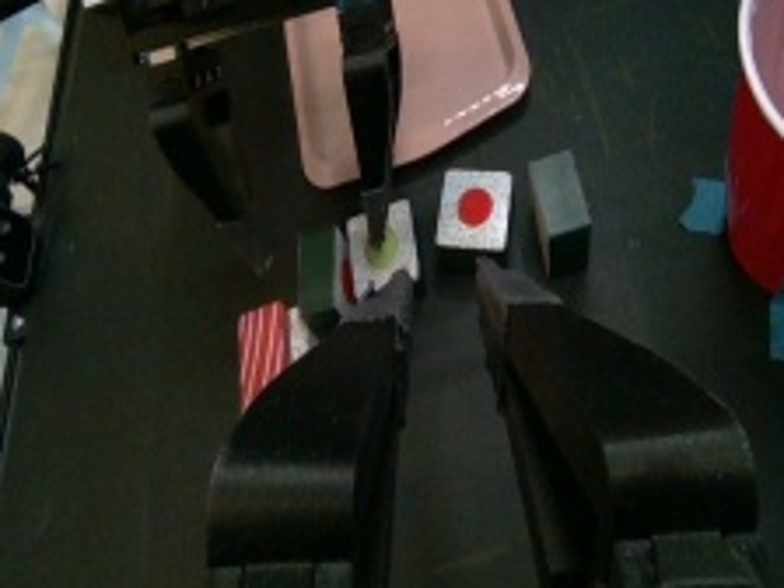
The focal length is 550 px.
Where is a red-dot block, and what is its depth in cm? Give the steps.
Location: (474, 215)
Endpoints: (440, 217), (510, 223)
Apparent span = √((510 - 440)² + (223 - 217)²) = 70 px
Actual span ≈ 3.8 cm
Distance = focal length · actual span / apparent span = 550 · 3.8 / 70 = 29.9 cm
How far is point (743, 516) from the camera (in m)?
0.071
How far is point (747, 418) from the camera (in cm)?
25.3
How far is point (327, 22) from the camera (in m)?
0.412
